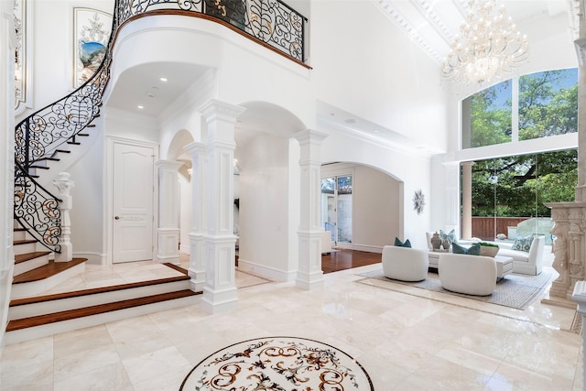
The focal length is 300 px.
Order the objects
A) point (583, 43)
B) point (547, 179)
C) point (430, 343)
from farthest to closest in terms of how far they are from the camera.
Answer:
point (547, 179) > point (430, 343) > point (583, 43)

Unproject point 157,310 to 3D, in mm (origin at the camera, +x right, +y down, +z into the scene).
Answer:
(-1822, 1546, 4004)

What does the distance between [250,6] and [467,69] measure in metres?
4.48

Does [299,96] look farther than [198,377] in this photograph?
Yes

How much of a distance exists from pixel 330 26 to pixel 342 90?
1227mm

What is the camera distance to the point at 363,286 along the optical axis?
540 cm

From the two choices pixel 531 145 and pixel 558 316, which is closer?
pixel 558 316

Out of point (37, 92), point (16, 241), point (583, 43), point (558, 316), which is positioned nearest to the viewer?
point (583, 43)

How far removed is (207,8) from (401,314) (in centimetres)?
523

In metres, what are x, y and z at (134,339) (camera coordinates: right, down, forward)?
(-1.68, 1.52, 3.17)

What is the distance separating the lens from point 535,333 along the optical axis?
11.0 feet

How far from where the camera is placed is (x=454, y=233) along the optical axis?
9.09 meters

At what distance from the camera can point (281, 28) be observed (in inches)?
215

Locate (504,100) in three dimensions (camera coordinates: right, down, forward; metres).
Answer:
(6.39, -2.87, 9.02)

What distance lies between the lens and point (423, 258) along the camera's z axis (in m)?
5.54

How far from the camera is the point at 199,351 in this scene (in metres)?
2.91

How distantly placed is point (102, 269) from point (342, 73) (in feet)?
19.3

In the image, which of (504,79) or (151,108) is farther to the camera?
(504,79)

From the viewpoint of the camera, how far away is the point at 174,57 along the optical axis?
3848mm

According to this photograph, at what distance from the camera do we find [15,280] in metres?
3.64

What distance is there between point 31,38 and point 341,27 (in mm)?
6656

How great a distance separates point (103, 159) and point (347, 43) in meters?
5.45

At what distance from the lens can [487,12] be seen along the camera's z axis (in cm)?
561
